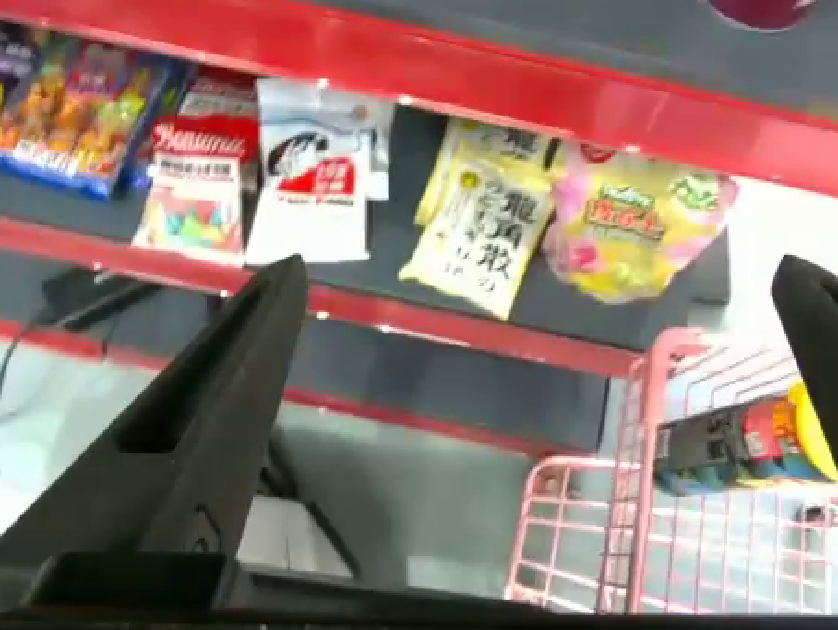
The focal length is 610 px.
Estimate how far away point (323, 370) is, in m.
1.059
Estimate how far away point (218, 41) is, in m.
0.315
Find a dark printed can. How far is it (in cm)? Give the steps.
Location: (754, 444)
Edges: (739, 405), (746, 486)
Apparent size = sqrt((746 - 739)^2 + (486 - 405)^2) = 81 px
Physical size ≈ 5.5 cm
Depth = focal length * physical size / apparent size = 610 * 5.5 / 81 = 41.4 cm
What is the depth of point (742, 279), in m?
1.347
